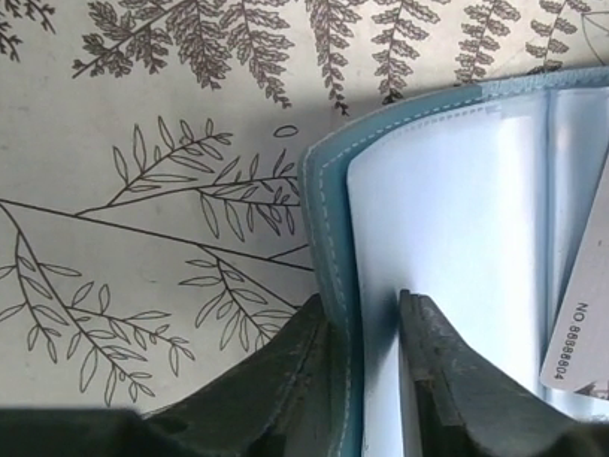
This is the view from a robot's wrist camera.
**Question:** I want to know how far the spot at column 288, row 456 is from the camera. No need to be exact. Write numbers in words.
**Answer:** Three inches

**Question:** For this image, is the camera closer to the spot at column 548, row 18 or not, when compared with the spot at column 242, row 418? True or false?
**Answer:** False

**Question:** What is the depth value of the spot at column 18, row 306? No need to be exact. Write numbers in words.
**Answer:** Five inches

